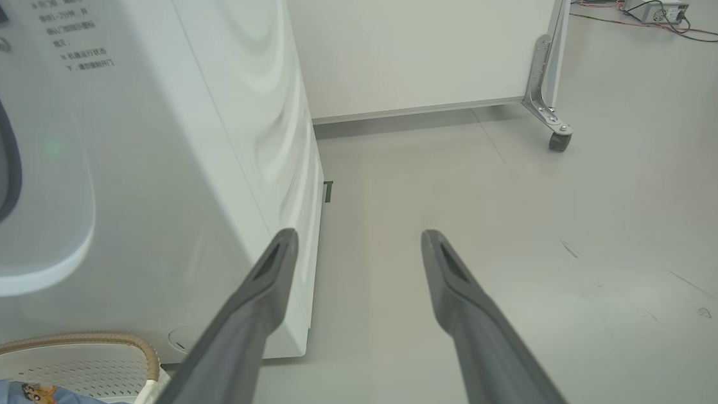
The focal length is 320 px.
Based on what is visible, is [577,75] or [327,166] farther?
[577,75]

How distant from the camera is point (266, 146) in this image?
1.107 feet

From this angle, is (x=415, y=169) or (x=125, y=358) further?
(x=415, y=169)

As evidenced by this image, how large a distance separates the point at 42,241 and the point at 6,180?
0.071 metres

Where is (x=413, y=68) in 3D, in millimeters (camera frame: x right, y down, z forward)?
(129, -319, 762)

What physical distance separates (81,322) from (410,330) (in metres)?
0.415

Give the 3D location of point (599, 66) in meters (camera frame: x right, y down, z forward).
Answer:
(0.843, -0.475, 1.112)

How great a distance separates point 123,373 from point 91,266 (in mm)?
198

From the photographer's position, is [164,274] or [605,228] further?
[605,228]

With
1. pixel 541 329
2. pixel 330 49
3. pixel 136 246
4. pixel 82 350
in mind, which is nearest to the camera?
pixel 136 246

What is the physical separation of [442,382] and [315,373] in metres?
0.170

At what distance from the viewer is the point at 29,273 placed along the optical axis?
29.1 cm

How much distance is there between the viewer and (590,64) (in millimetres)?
1137

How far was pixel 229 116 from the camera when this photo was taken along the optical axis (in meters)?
0.253

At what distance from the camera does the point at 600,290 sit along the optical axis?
0.483m

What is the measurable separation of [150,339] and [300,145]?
339 mm

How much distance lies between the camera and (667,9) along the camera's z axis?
56.22 inches

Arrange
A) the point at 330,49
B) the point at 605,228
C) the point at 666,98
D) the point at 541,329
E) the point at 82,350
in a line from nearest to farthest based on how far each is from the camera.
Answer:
the point at 82,350 → the point at 541,329 → the point at 605,228 → the point at 330,49 → the point at 666,98

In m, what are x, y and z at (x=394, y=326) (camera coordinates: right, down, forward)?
(0.052, 0.187, 0.465)

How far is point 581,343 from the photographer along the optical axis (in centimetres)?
42.6

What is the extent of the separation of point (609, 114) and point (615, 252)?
53.0cm

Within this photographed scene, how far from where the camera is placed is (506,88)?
0.822 m

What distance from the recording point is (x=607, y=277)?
1.629ft
